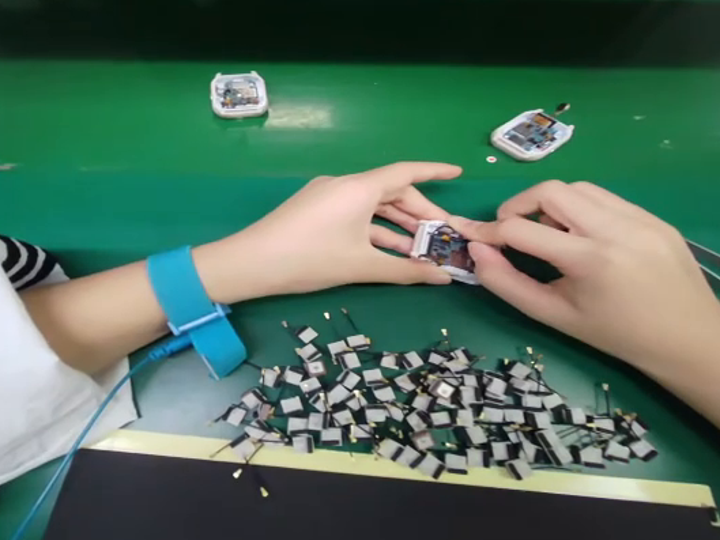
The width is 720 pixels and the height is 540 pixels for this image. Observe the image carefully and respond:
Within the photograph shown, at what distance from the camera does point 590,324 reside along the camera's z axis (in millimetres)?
198

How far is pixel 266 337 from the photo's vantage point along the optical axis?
210mm

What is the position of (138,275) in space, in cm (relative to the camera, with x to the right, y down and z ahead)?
(-9.0, 0.3, 16.2)

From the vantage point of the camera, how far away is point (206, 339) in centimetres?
18.2

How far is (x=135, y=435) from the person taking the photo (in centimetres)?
18.0

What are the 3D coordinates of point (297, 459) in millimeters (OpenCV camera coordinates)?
(-28, 104, 188)

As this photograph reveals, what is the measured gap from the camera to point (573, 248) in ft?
0.607

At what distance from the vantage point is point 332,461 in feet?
0.623

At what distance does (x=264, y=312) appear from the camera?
214 millimetres

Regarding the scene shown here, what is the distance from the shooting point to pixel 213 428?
18.7 centimetres

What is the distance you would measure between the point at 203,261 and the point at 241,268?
0.055 ft

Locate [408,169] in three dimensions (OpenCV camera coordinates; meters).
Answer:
(0.022, -0.064, 0.201)

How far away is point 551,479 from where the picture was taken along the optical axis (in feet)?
0.669
